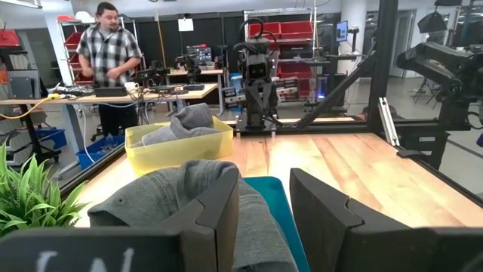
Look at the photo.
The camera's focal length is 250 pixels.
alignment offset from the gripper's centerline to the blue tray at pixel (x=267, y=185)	0.9 inches right, 4.9 inches down
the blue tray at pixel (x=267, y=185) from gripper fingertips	9.5 inches
